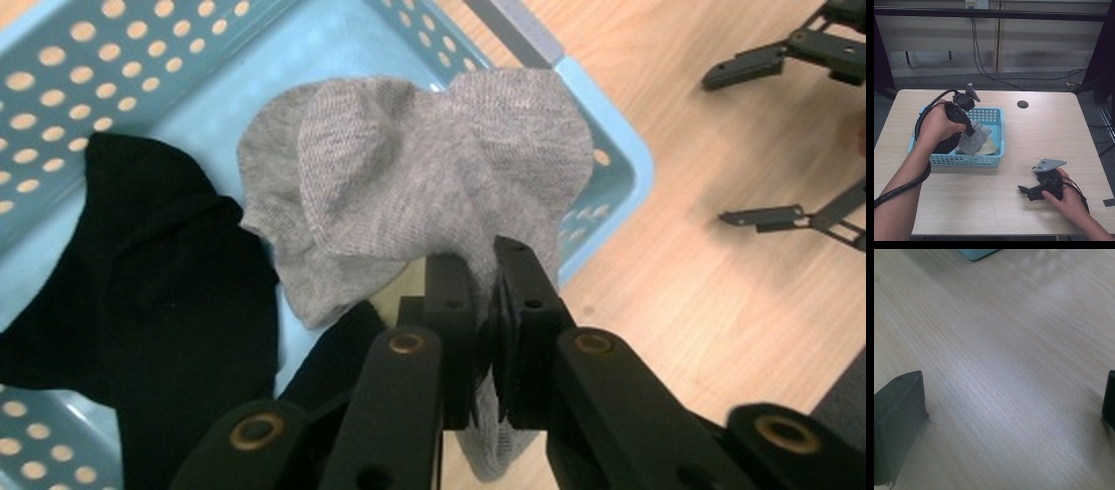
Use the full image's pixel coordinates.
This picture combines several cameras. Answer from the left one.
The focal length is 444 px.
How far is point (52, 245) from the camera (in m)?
0.229
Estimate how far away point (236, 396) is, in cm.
22.9
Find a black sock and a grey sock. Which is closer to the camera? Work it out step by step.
Black sock: pixel (143, 297), depth ≈ 22.1 cm
Grey sock: pixel (429, 172), depth ≈ 10.6 cm
Comparison: 10.6 < 22.1
Answer: grey sock
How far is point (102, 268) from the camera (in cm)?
22.0
